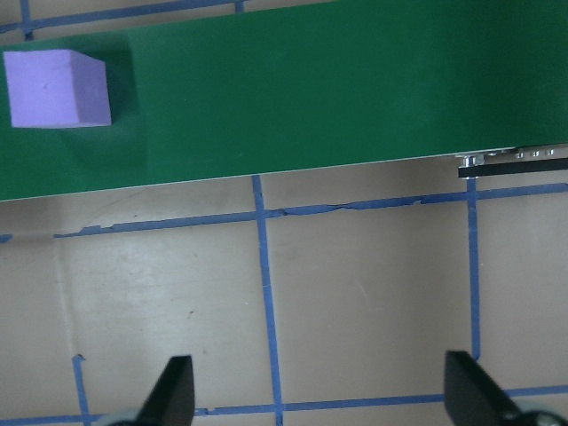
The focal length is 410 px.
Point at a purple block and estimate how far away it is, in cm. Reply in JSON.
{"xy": [58, 90], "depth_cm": 36.0}
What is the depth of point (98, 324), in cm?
50.3
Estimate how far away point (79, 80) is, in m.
0.36
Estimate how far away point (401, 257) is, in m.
0.47
